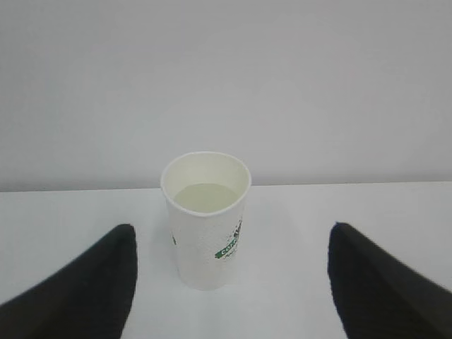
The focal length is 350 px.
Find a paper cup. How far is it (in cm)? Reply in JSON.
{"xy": [205, 236], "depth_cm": 28.6}
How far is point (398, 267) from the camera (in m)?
0.088
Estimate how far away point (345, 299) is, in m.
0.105
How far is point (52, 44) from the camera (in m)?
0.371
